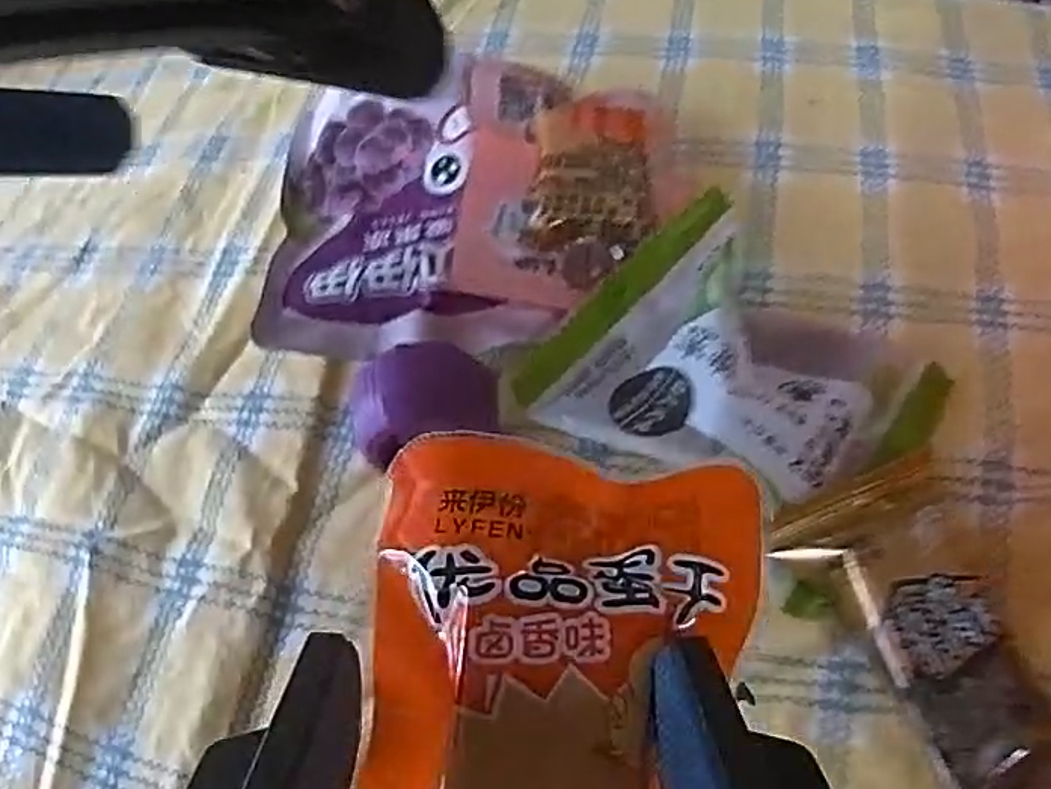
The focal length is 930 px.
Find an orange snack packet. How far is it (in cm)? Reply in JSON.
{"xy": [531, 586], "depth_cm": 13.1}
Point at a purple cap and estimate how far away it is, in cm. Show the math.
Position in the image: (415, 388)
Endpoints: (352, 420), (492, 372)
Apparent size = √((492 − 352)² + (420 − 372)²) = 148 px
Actual size ≈ 3.1 cm
Depth = focal length × actual size / apparent size = 930 × 3.1 / 148 = 19.5 cm
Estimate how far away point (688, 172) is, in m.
0.239
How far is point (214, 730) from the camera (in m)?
0.181
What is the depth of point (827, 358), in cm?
18.9
